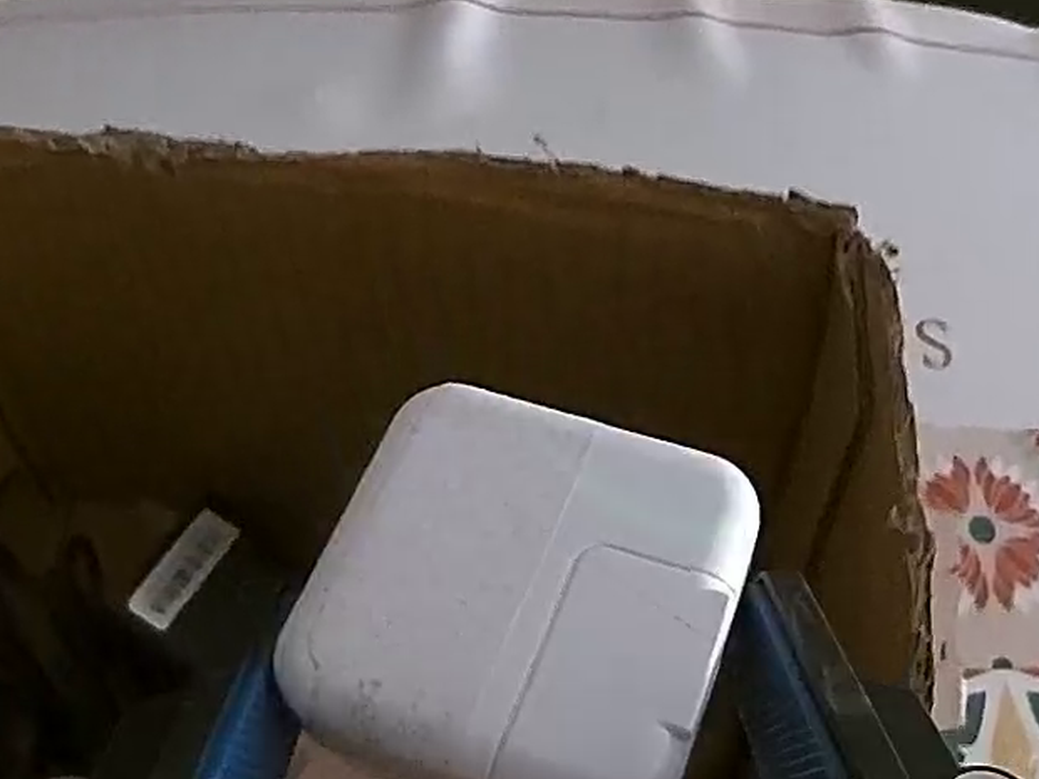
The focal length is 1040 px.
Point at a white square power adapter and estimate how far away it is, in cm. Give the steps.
Location: (522, 607)
Endpoints: (331, 535), (714, 678)
Size in the image = sqrt((714 - 331)**2 + (678 - 535)**2) = 409 px
True size ~ 4.2 cm
Distance = focal length * true size / size in the image = 1040 * 4.2 / 409 = 10.7 cm
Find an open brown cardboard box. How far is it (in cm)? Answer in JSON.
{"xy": [371, 255], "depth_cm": 20.2}
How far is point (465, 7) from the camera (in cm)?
52.3
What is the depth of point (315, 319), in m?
0.218
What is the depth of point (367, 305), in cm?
21.2
